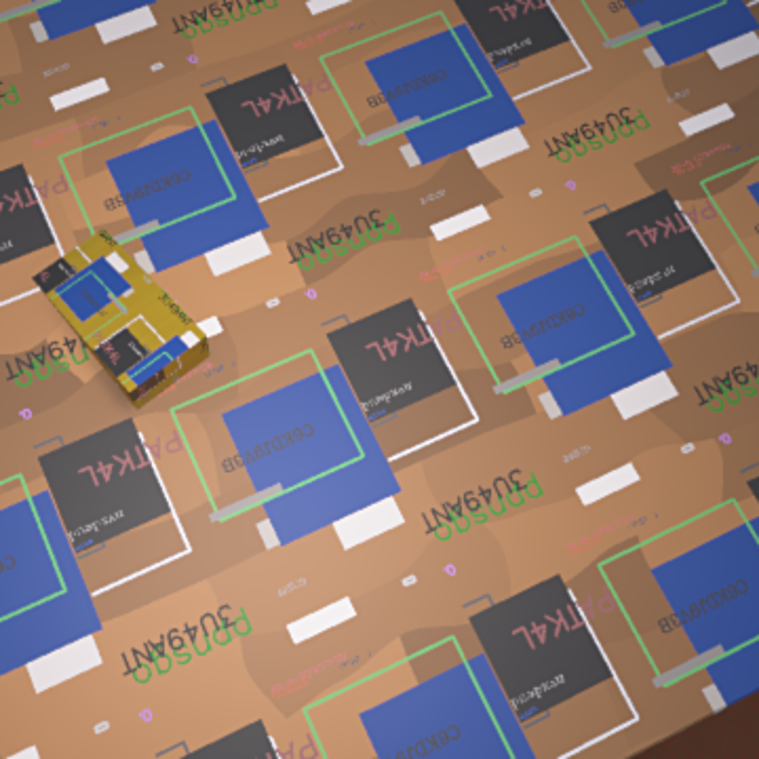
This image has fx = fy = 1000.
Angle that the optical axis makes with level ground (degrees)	71
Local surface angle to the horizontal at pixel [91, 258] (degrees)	18
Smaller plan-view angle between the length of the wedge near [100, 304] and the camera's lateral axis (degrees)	49
